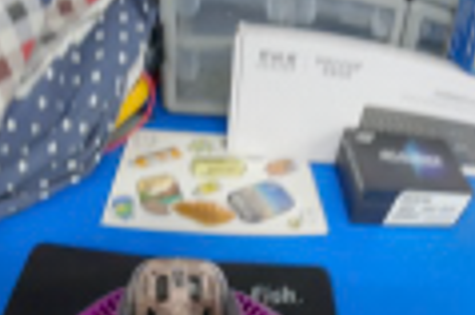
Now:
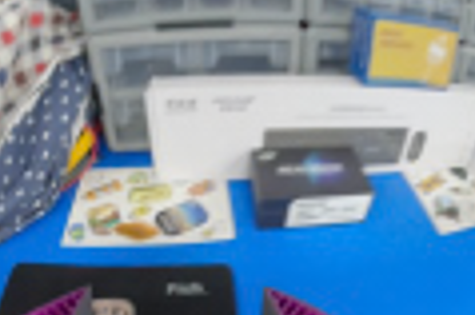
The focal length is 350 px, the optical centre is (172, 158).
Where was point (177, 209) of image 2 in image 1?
[254, 190]
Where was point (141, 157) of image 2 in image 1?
[205, 122]
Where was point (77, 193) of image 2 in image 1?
[124, 157]
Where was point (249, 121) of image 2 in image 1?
[351, 92]
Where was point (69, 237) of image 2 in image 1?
[113, 213]
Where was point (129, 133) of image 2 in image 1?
[192, 92]
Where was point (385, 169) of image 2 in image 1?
[468, 171]
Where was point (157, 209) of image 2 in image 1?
[229, 187]
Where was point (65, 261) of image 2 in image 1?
[106, 244]
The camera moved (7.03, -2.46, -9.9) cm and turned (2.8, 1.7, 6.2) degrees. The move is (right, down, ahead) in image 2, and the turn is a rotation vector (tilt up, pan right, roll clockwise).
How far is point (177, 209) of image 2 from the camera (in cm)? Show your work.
Same point in image 1: (254, 190)
Lens distortion: small
Without the rotation = (254, 190) rotated by (-2.8, -1.7, -6.2) degrees = (247, 199)
Disparity in x = 247 − 177 = 70 px
Pixels from centre = 247 − 172 = 75 px
Depth = (focal length × move right − pixels from centre × move ahead) ÷ disparity = (350 × 7.03 − 75 × (-9.9)) ÷ 70 = (2460.5 − (-742.5)) ÷ 70 = 3203 ÷ 70 = 45.8 cm
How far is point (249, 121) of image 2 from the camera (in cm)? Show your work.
Same point in image 1: (351, 92)
Lens distortion: too large to triangulate
Depth ≈ 42.8 cm
